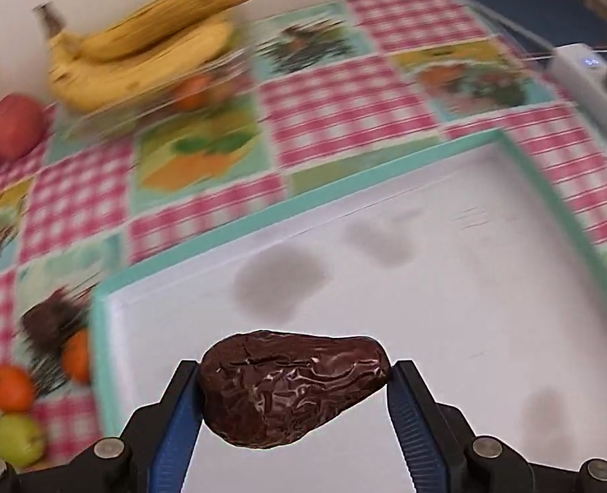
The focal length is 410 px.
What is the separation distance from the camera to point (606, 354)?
0.610 feet

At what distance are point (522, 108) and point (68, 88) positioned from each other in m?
0.372

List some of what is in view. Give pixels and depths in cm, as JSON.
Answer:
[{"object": "dark wrinkled avocado", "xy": [292, 387], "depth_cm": 10.1}, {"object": "white charger", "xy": [589, 85], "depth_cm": 26.6}, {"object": "white tray", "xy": [495, 274], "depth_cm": 22.4}]

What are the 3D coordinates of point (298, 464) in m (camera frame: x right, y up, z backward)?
(-0.002, -0.113, -0.191)

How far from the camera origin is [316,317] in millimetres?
231

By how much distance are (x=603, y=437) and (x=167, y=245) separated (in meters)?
0.305

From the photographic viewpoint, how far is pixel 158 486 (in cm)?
6.4

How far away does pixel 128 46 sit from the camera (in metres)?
0.308

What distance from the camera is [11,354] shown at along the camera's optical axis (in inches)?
10.09

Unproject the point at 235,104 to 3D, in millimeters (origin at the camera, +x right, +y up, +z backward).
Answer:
(-59, 126, -342)

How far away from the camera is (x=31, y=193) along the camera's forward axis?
33.8cm

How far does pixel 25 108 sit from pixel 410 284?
427 millimetres

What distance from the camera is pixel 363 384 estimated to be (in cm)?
10.6

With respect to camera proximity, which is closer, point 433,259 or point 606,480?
point 606,480

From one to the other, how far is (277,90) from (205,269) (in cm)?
18.0

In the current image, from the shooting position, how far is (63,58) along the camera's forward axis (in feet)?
0.954

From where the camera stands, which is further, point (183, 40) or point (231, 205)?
point (183, 40)

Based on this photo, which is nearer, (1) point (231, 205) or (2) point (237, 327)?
(2) point (237, 327)
